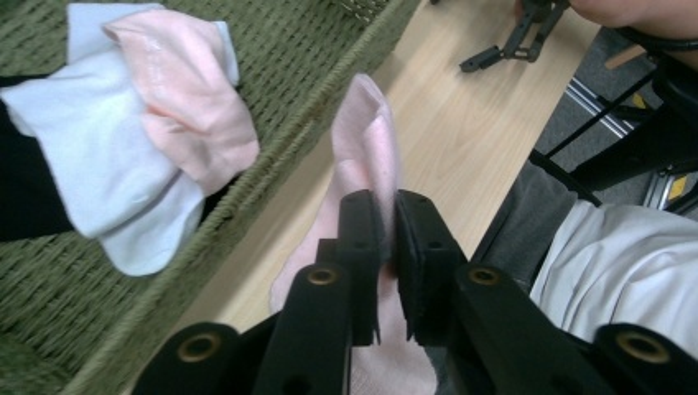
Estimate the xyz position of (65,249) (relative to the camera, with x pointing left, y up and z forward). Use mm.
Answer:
(202, -37, 252)

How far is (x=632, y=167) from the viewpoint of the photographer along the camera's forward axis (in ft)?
1.838

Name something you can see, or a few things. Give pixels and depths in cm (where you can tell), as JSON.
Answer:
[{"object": "basket wall", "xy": [313, 74], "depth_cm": 32.9}, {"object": "white cloth", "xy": [106, 180], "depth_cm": 23.8}, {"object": "pink cloth", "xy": [367, 124]}]

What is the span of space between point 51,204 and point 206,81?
0.137 m

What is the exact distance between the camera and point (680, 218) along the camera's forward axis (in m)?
0.425

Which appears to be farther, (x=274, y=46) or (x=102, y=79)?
(x=274, y=46)

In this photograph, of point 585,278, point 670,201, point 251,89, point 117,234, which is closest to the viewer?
point 117,234

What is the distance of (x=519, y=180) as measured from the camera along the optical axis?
45.4 cm

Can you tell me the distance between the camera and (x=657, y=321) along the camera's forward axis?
0.331 metres

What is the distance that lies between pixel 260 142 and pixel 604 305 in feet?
1.229

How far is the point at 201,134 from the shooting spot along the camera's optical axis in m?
0.265

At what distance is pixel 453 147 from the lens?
1.182 ft

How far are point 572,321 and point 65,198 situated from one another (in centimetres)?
45.8

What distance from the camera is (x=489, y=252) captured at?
1.387 ft

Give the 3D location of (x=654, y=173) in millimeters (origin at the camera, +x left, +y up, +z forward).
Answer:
(-1147, 91, 1332)

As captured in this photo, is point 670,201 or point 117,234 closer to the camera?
point 117,234

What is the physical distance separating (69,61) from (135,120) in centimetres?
7.9

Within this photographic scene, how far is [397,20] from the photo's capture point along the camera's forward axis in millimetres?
261
